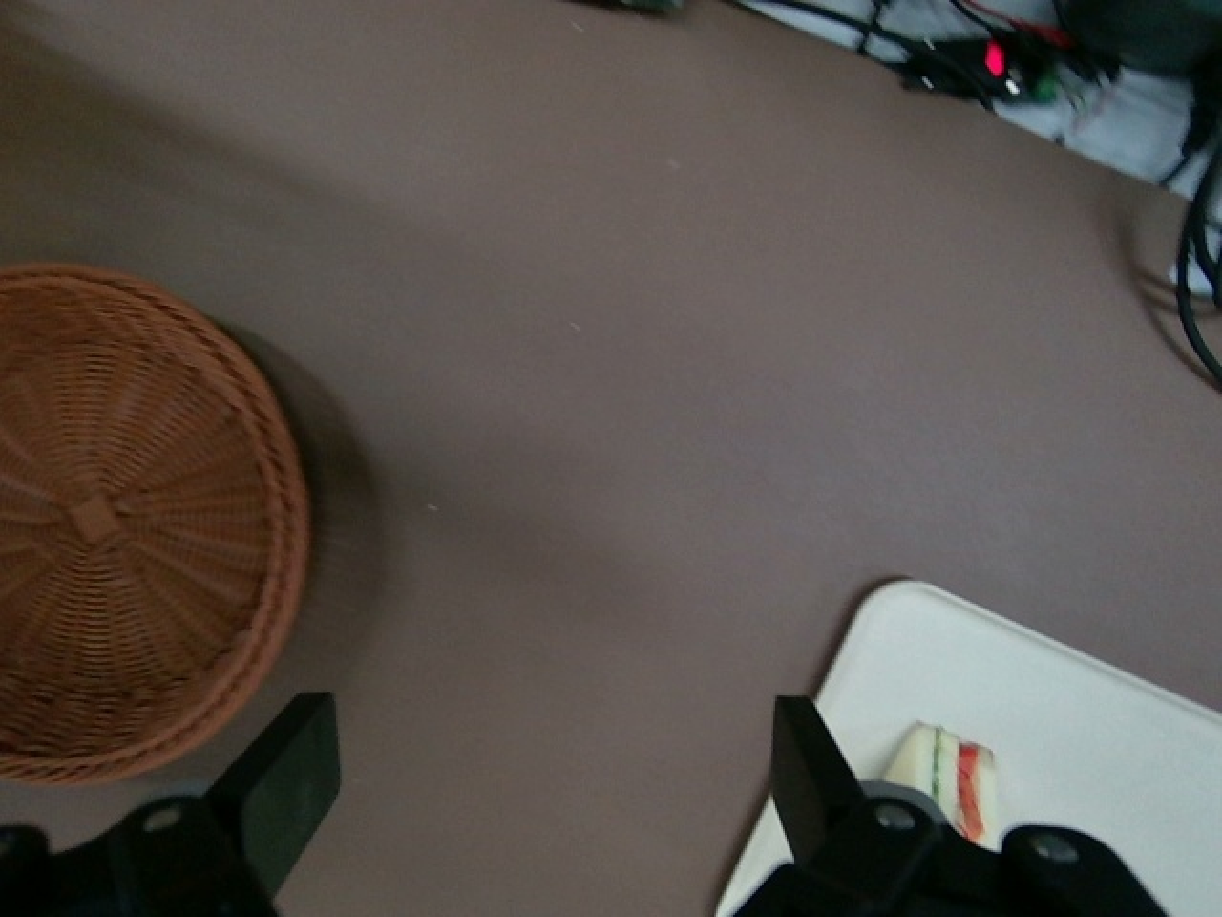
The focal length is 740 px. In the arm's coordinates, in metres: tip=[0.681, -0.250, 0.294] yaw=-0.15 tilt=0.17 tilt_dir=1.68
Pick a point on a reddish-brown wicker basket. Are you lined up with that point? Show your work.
Reddish-brown wicker basket: at (155, 507)
Going straight down, the gripper lands at: (615, 552)
Offset right in the picture ≈ -0.276 m
Offset up in the picture ≈ 0.031 m
Picture right, in the arm's axes = (cos(yaw), sin(yaw)) = (cos(-0.15), sin(-0.15)) = (0.989, -0.149)
Picture up, in the arm's axes = (-sin(yaw), cos(yaw)) = (0.149, 0.989)
Move = offset right × picture right + offset up × picture up = -0.276 × (0.989, -0.149) + 0.031 × (0.149, 0.989) = (-0.268, 0.072) m
Target = tip + move = (0.681, -0.250) + (-0.268, 0.072) = (0.413, -0.178) m
Length of the move = √((-0.268)² + 0.072²) = 0.278 m
Lined up (within 0.02 m)? 0.278 ≥ 0.02, so no
